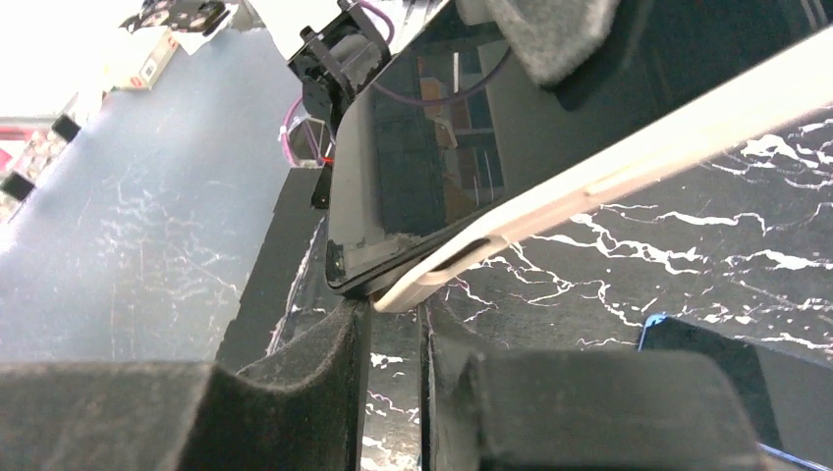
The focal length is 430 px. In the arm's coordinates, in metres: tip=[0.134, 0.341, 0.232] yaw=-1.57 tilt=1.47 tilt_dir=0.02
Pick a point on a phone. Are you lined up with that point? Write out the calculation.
Phone: at (782, 383)
Spot straight below the gripper: (394, 290)
Offset right in the picture: about 0.231 m
Offset up in the picture: about 0.009 m (measured parallel to the ground, though from here the point appears below the landing spot)
Picture right, in the arm's axes = (cos(yaw), sin(yaw)) = (cos(-1.57), sin(-1.57)) = (0.001, -1.000)
Picture up, in the arm's axes = (-sin(yaw), cos(yaw)) = (1.000, 0.001)
Move = offset right * picture right + offset up * picture up = 0.231 * (0.001, -1.000) + 0.009 * (1.000, 0.001) = (0.009, -0.231) m
Target = tip + move = (0.134, 0.341) + (0.009, -0.231) = (0.143, 0.110) m
Length of the move = sqrt(0.009^2 + (-0.231)^2) = 0.231 m
Lined up (within 0.02 m)? 0.231 >= 0.02, so no
